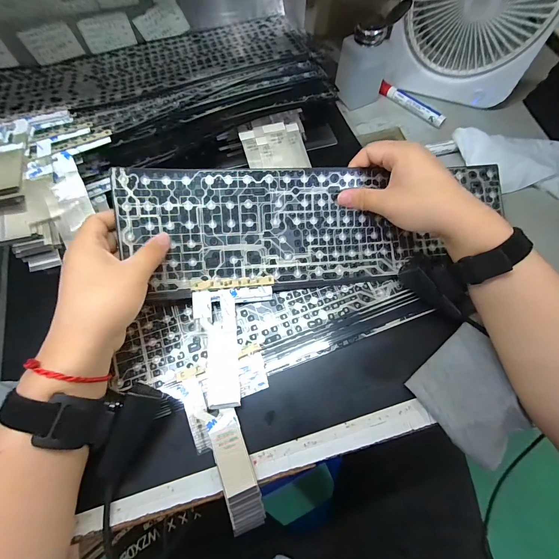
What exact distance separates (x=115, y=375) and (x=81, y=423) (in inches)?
2.61

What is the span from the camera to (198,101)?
1.098 ft

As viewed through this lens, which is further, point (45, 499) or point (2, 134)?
point (2, 134)

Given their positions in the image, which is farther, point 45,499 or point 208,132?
point 208,132

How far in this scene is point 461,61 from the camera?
427mm

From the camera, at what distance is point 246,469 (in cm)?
26.5

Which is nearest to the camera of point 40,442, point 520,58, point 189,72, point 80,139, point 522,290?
point 40,442

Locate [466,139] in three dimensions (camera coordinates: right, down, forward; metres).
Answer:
(0.260, -0.195, 0.415)

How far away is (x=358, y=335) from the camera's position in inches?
12.61

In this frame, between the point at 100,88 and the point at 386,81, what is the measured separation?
0.410 m

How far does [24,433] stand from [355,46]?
1.813ft

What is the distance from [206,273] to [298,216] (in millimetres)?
117

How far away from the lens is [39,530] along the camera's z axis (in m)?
0.215

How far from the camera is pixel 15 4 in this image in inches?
13.51

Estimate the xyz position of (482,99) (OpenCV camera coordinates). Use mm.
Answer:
(305, -271, 450)

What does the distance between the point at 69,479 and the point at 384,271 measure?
1.134ft

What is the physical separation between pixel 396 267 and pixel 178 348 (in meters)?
0.254

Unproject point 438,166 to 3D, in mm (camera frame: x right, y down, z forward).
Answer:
(149, -106, 280)

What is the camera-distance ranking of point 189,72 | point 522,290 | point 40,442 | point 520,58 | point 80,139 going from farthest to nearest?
point 520,58, point 189,72, point 80,139, point 522,290, point 40,442

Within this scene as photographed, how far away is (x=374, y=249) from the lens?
341 mm

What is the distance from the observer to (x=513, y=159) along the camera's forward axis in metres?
0.414

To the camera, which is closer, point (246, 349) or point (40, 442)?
point (40, 442)

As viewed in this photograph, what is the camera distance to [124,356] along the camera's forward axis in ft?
0.994
